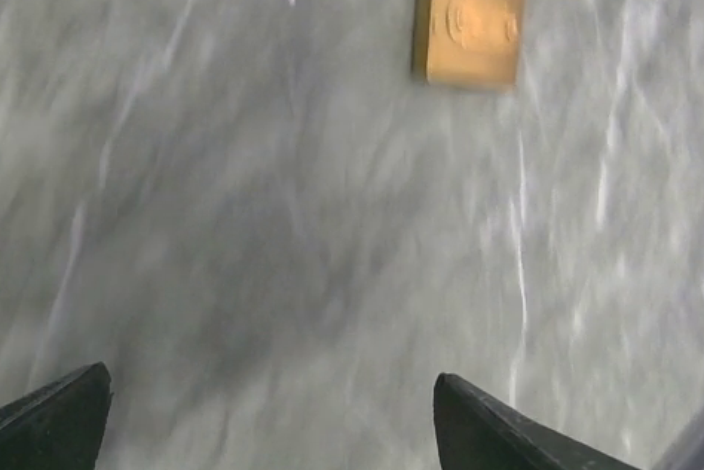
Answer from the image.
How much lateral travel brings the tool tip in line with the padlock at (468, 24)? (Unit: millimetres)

Should be 58 millimetres right.

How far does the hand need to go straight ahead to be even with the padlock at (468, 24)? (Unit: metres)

Looks like 0.098 metres.

